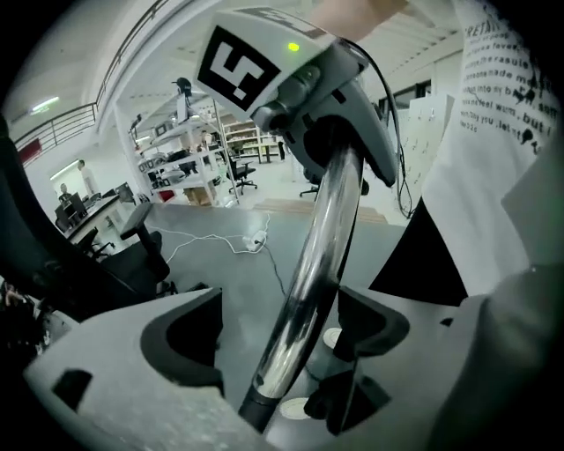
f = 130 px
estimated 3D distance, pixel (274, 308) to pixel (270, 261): 36.5 centimetres.
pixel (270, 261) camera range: 100.7 centimetres.
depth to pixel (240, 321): 65.9 centimetres.
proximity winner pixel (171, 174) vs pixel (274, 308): Pixel (274, 308).
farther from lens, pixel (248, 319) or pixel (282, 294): Pixel (282, 294).
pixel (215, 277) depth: 90.3 centimetres.
